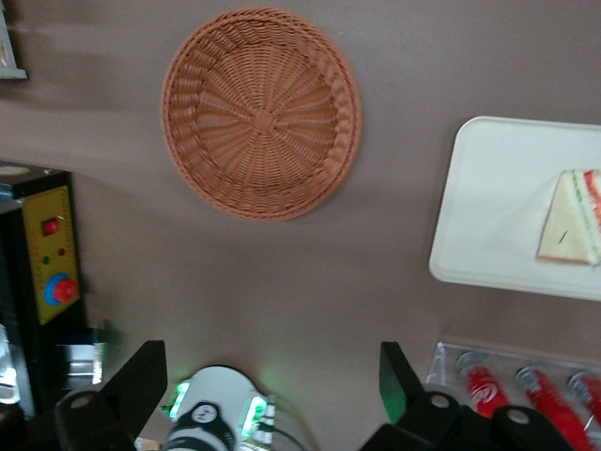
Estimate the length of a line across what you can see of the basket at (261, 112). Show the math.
True size ≈ 28.9 cm
Edges: (161, 115), (361, 115)
Apparent size = 361 - 161 = 200 px
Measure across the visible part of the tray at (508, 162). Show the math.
True size ≈ 27.1 cm
Edges: (514, 289), (528, 121)
Apparent size = √((528 - 514)² + (289 - 121)²) = 169 px
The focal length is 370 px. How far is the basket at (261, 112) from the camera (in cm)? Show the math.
Depth = focal length × true size / apparent size = 370 × 28.9 / 200 = 53.5 cm
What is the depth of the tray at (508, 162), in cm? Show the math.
Depth = focal length × true size / apparent size = 370 × 27.1 / 169 = 59.3 cm
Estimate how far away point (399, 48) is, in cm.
51.0
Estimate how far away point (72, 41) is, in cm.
56.7
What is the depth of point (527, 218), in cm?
56.4
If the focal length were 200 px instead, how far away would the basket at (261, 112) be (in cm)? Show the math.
Depth = focal length × true size / apparent size = 200 × 28.9 / 200 = 28.9 cm
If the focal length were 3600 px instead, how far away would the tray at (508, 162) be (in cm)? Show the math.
Depth = focal length × true size / apparent size = 3600 × 27.1 / 169 = 577.3 cm
